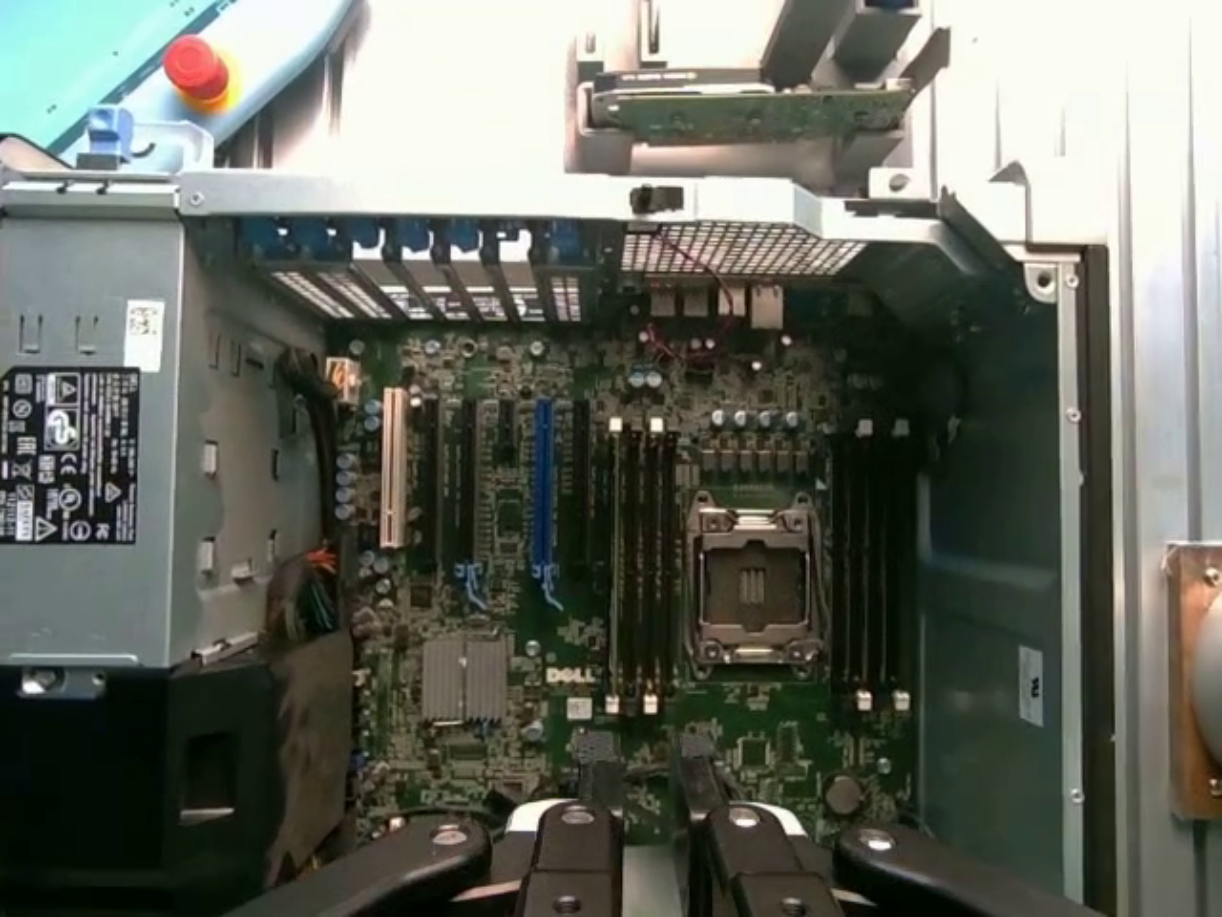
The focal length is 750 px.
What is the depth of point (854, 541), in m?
0.423
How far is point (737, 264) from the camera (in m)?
0.381
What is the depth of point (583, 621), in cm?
42.0
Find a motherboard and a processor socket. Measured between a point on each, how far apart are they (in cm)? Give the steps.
Motherboard: at (634, 526), depth ≈ 42.1 cm
Processor socket: at (753, 558), depth ≈ 42.0 cm
Offset in the image plane ≈ 6.9 cm
Depth offset = 42.1 - 42.0 = 0.1 cm
Distance = √(offset in the image plane² + depth offset²) = √(6.9² + 0.1²) = 6.9 cm
